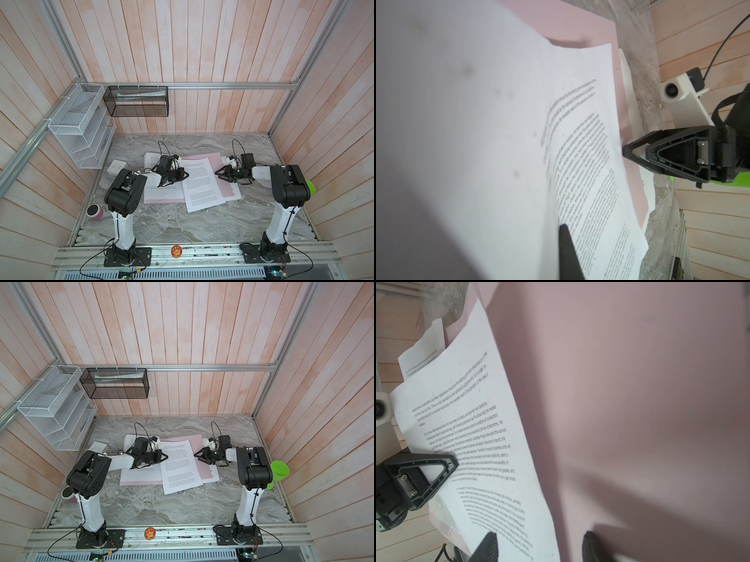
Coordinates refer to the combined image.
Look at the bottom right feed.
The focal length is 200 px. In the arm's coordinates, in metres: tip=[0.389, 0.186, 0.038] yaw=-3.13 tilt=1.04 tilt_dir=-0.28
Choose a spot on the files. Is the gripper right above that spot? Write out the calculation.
Files: at (477, 438)
Where the gripper would land: (573, 525)
Error right in the image ≈ -0.101 m
Error up in the image ≈ 0.024 m
Image right, in the arm's axes = (cos(yaw), sin(yaw)) = (cos(-3.13), sin(-3.13)) = (-1.000, -0.012)
Image up, in the arm's axes = (-sin(yaw), cos(yaw)) = (0.012, -1.000)
Move = error right · image right + error up · image up = -0.101 · (-1.000, -0.012) + 0.024 · (0.012, -1.000) = (0.101, -0.023) m
Target = tip + move = (0.389, 0.186) + (0.101, -0.023) = (0.490, 0.163) m
Length of the move = √(0.101² + (-0.023)²) = 0.104 m
Lined up (within 0.02 m)? 0.104 ≥ 0.02, so no
